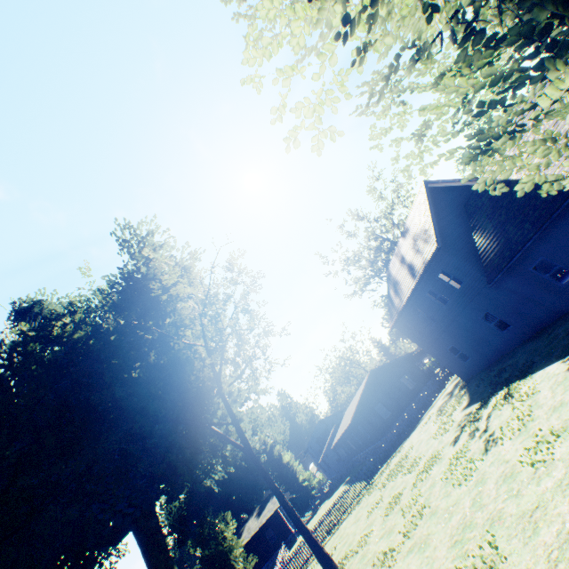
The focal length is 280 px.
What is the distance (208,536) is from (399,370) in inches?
1028

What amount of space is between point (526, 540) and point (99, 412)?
59.1 feet

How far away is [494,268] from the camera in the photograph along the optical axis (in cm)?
1599

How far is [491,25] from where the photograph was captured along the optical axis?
190cm

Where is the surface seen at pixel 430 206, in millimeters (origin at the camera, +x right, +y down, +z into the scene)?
(10297, -5477, 20031)

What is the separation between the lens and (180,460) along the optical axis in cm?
2153

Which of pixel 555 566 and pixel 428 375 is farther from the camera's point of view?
pixel 428 375

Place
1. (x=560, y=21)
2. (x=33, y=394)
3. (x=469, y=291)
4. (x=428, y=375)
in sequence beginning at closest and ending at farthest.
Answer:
(x=560, y=21) → (x=33, y=394) → (x=469, y=291) → (x=428, y=375)

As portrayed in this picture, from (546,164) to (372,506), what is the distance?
22.2 m

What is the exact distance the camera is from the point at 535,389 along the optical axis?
421 inches

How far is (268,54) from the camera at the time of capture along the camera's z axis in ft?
7.14

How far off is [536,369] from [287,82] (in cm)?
1551

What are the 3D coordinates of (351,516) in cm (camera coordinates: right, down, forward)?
(497, 1722, 2108)

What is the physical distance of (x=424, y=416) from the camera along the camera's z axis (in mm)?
26891

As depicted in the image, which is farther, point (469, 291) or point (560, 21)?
point (469, 291)

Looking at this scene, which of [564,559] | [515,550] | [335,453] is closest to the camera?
[564,559]

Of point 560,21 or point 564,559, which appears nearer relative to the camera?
point 560,21

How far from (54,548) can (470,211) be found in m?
39.9

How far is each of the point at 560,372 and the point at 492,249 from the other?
8.41 m

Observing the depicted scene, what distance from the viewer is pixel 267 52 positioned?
2.18 metres

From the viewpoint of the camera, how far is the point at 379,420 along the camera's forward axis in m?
32.3

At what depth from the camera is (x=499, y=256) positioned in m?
15.7

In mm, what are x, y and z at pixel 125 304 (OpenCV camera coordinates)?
(-12908, 1627, 23141)
